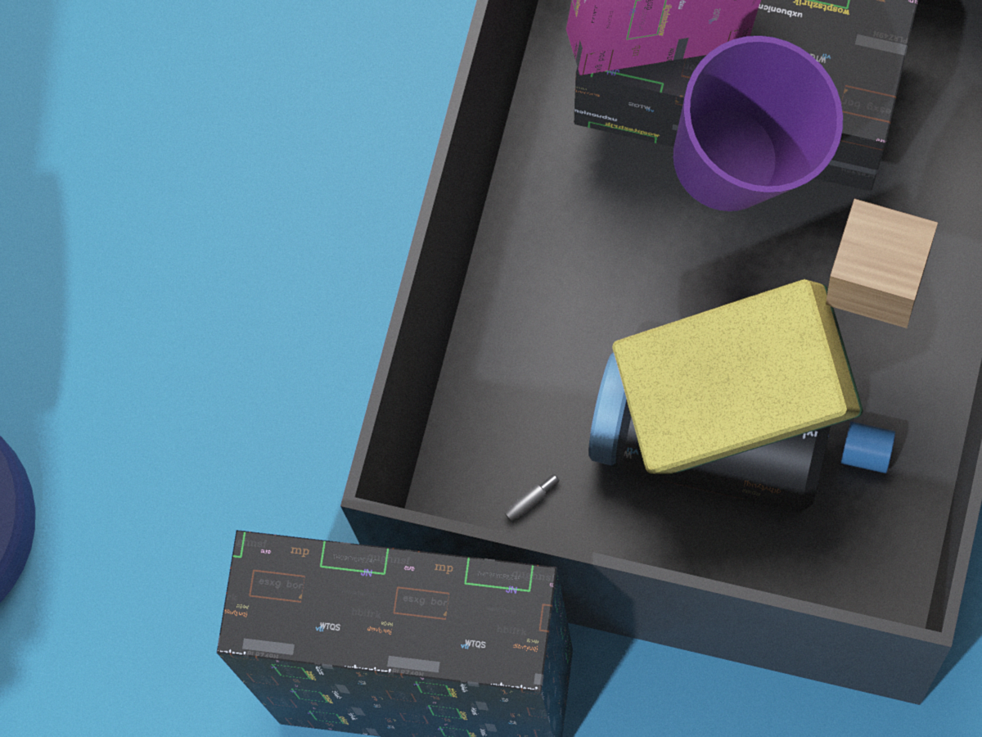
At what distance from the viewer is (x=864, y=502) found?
58.23 inches

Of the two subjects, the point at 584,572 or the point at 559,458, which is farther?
the point at 559,458

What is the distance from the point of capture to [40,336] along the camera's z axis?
1.539 metres

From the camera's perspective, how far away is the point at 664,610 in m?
1.374

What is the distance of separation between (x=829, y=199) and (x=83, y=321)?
426 millimetres

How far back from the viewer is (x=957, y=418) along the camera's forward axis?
4.884 feet

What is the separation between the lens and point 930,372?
1.497 meters

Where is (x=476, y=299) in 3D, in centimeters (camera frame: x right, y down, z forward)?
(-0.8, -3.9, 152.5)

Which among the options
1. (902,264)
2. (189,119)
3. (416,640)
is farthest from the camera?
(189,119)

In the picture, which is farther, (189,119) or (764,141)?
(189,119)

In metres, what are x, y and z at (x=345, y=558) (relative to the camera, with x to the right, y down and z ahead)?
(-0.068, 0.088, 1.271)

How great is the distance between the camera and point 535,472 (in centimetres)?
149.5

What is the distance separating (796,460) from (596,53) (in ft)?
0.774

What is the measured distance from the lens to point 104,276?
1.547 metres

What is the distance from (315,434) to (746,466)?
246 millimetres

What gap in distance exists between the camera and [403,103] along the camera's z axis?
1.564 meters

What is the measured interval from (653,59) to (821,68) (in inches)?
4.11
